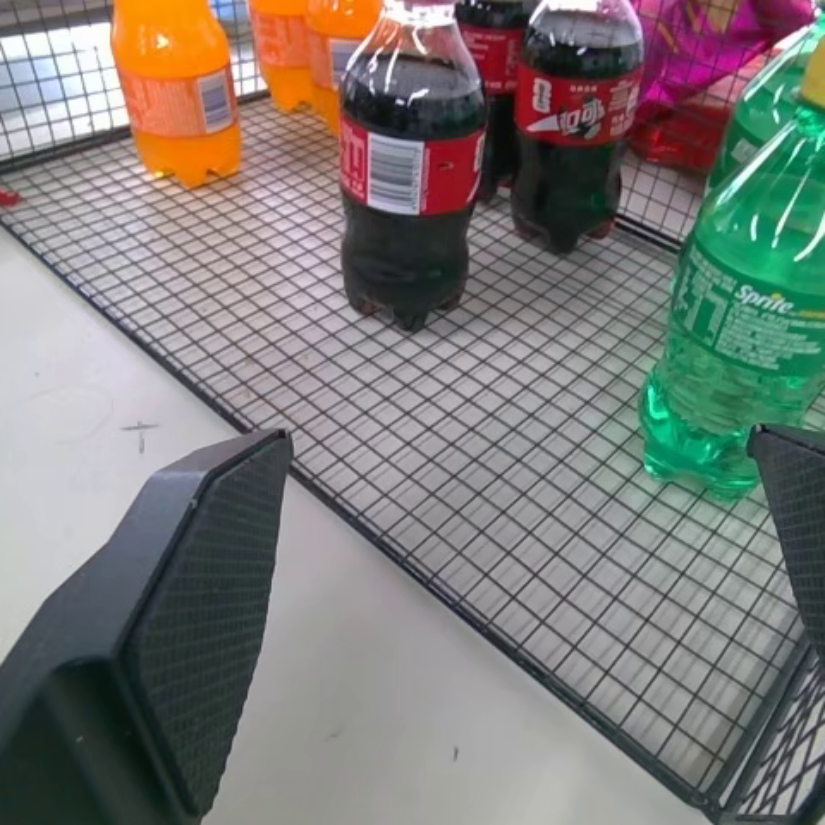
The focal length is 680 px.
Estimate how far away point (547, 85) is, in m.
0.32
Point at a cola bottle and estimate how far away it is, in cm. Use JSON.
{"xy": [580, 64], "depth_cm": 31.5}
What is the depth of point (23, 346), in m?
0.31
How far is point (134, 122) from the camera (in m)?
0.39
